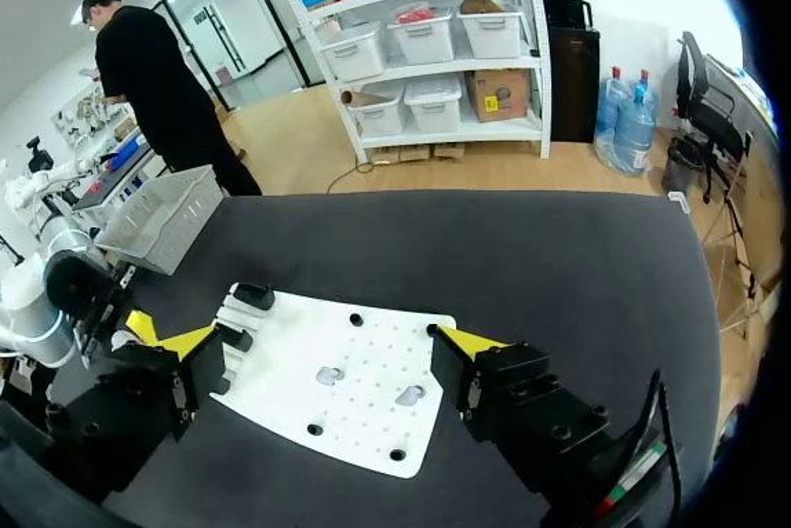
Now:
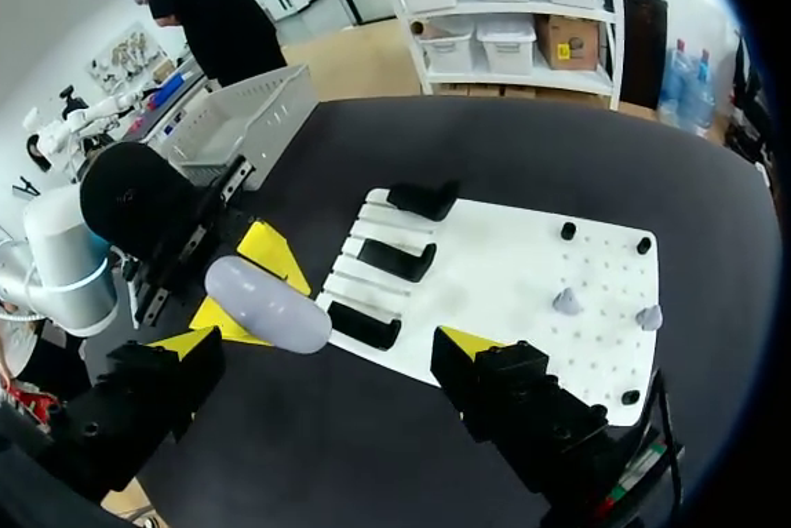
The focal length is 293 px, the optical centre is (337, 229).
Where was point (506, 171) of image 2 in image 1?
[329, 267]
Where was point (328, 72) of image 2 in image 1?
[274, 137]
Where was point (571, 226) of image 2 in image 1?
[356, 317]
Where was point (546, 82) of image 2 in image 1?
[473, 136]
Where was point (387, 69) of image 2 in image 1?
[328, 134]
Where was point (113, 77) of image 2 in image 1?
[77, 131]
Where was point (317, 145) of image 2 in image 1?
[213, 240]
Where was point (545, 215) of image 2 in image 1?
[344, 306]
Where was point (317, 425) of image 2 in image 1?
[192, 441]
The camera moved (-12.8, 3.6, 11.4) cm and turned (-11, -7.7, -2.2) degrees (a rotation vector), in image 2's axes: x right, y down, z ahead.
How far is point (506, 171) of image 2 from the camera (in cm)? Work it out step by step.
Same point in image 1: (329, 267)
Lens distortion: too large to triangulate
Estimated depth ≈ 25.0 cm
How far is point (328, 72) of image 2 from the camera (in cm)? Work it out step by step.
Same point in image 1: (274, 137)
Lens distortion: too large to triangulate
Estimated depth ≈ 236.0 cm
